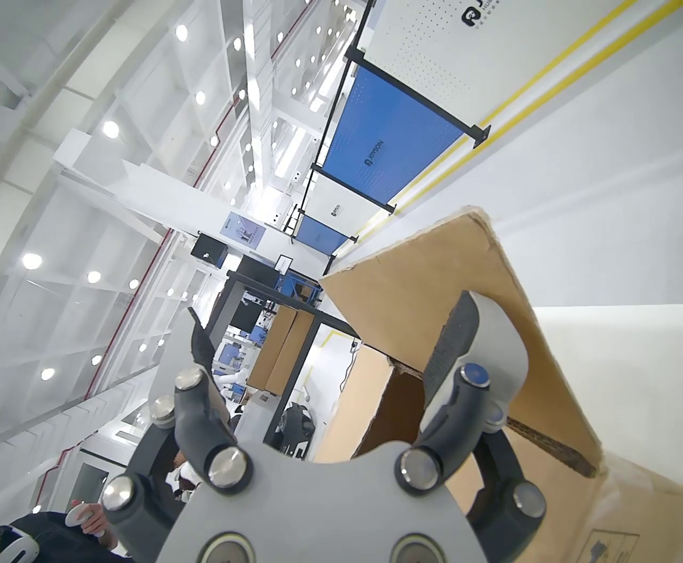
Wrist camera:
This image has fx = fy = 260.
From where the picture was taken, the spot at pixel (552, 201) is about 44.3 in away.
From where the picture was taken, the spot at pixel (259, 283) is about 32.9 in away.
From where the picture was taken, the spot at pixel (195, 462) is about 2.4 in away.
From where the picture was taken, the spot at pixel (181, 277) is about 204.2 in away.
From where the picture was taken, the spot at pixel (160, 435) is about 2.9 in away.
